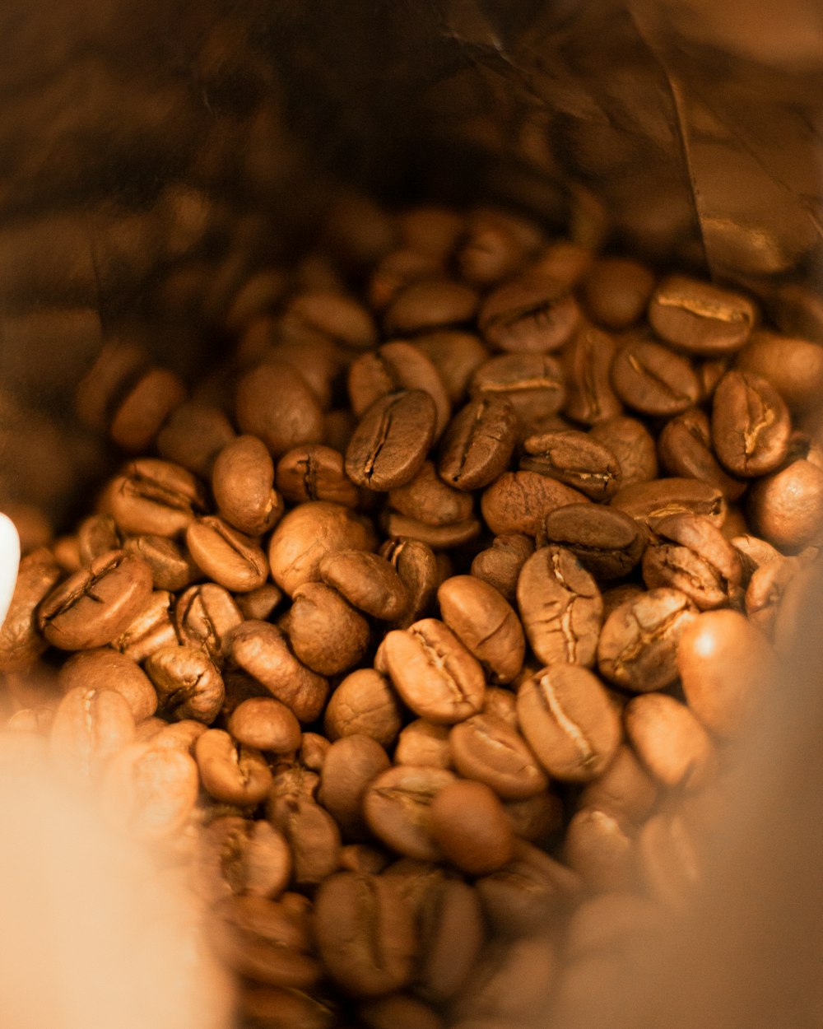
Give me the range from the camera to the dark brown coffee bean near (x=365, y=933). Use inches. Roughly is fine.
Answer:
That's 5 inches.
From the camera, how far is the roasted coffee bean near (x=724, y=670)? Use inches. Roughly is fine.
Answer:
It's 5 inches away.
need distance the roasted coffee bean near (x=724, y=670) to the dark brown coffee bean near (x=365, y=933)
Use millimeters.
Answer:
38 millimeters or so.
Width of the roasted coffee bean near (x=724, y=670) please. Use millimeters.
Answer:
Approximately 8 millimeters.
